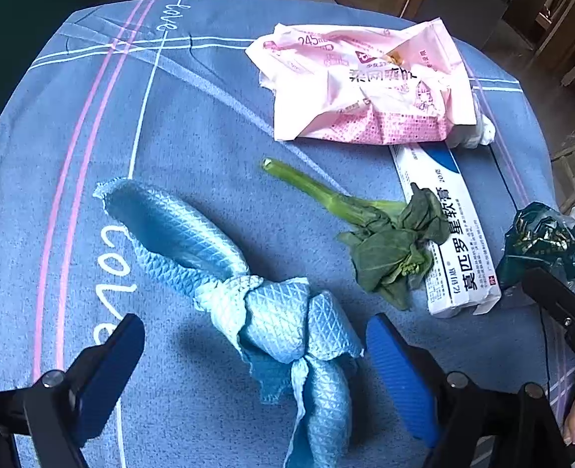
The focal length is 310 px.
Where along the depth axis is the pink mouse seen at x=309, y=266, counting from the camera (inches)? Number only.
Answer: No pink mouse visible
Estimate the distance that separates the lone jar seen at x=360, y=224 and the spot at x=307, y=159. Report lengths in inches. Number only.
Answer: No lone jar in view
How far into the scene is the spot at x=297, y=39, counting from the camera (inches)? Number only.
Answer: 6.0
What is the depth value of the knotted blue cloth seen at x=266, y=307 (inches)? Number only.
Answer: 4.3
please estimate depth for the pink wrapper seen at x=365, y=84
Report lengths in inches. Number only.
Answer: 5.9
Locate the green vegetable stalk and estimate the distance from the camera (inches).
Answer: x=375, y=233, 5.9 inches
